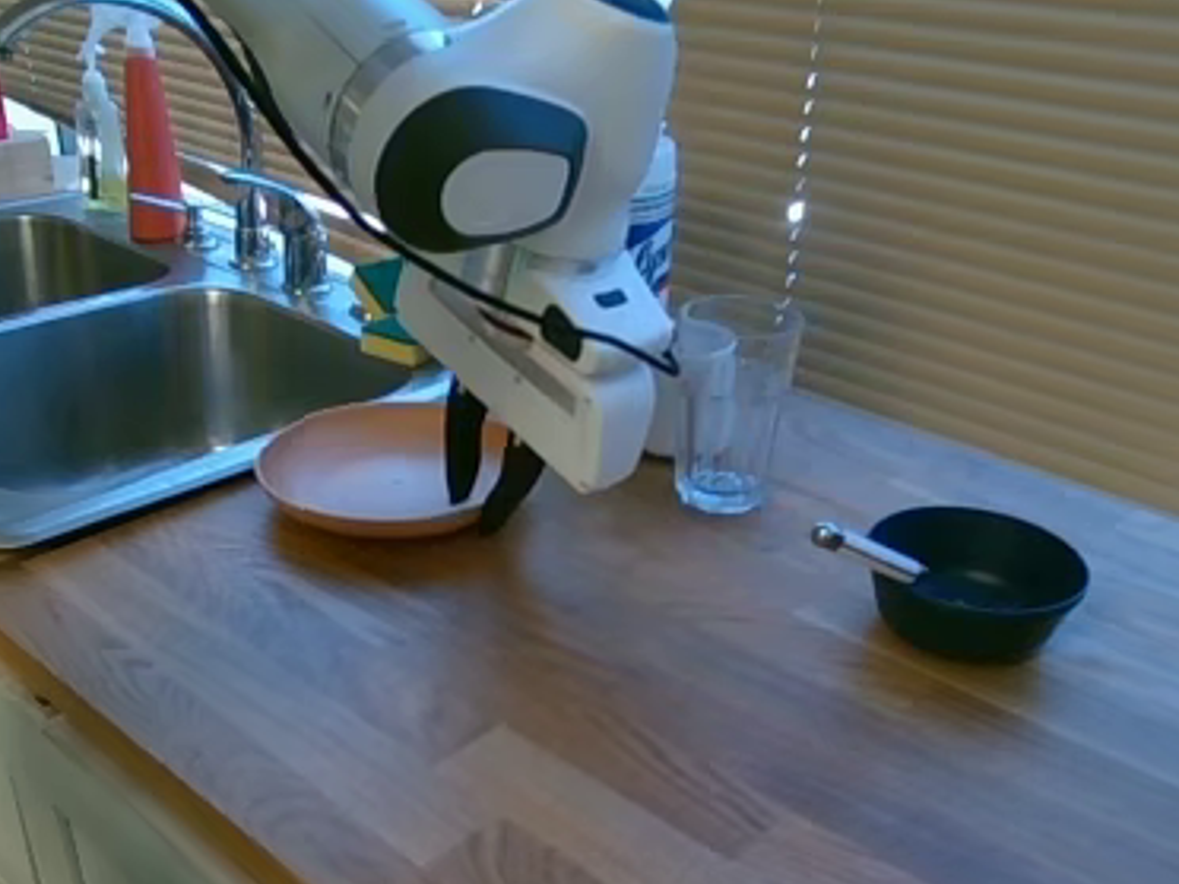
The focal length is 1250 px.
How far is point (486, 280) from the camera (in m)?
0.680
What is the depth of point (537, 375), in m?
0.716
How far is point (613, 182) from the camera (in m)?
0.633
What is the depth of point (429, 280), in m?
0.765
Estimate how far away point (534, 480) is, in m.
0.782
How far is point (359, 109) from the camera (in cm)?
57.0
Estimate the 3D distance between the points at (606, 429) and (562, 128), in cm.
16.3
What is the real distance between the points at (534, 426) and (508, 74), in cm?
21.2
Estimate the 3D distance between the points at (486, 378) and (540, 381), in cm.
4.7
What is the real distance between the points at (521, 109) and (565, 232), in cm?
9.1
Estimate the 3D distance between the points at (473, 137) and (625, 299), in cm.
15.0
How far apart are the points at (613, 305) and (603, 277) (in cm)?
1.9
